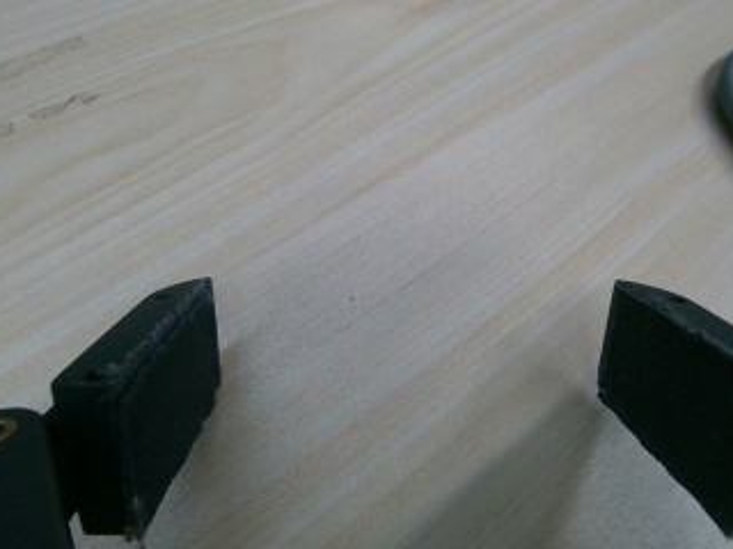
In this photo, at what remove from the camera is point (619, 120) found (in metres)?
0.148

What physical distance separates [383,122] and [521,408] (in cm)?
8.6

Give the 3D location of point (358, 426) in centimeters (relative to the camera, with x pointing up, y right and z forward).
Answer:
(-3.1, -0.2, 10.1)

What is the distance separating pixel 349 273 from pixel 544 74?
95mm

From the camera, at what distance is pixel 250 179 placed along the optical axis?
0.130 meters

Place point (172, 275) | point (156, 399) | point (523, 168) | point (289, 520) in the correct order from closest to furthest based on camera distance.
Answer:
point (156, 399), point (289, 520), point (172, 275), point (523, 168)

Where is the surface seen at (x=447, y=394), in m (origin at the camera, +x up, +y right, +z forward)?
(-0.025, 0.017, 0.105)

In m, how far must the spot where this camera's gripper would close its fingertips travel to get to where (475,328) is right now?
0.016

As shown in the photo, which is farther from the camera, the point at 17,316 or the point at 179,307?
the point at 17,316

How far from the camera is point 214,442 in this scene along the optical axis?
9.8cm

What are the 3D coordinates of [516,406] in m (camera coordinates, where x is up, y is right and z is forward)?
(-0.028, 0.032, 0.105)

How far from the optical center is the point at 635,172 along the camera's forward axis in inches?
5.43

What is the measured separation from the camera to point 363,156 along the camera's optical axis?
0.445 ft

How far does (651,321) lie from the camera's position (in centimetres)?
7.9

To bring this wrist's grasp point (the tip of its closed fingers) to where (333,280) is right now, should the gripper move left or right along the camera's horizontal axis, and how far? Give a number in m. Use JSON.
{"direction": "left", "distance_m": 0.018}

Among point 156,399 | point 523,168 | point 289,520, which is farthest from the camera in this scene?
point 523,168

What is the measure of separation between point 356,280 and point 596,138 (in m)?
0.084

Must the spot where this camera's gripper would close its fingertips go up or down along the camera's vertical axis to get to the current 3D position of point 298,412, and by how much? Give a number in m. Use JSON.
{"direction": "down", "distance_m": 0.022}

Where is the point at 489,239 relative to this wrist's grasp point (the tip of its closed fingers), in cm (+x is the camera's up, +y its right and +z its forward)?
(1.5, 2.1, 1.2)

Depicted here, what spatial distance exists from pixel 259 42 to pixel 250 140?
0.042m

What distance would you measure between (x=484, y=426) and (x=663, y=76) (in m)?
0.131

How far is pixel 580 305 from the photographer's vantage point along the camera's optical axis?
117 millimetres

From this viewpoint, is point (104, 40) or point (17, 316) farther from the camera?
point (104, 40)

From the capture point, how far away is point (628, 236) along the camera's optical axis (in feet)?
0.417

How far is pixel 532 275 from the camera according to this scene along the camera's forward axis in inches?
4.73

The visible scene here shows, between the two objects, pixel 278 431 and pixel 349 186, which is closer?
pixel 278 431

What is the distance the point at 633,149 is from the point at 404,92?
68mm
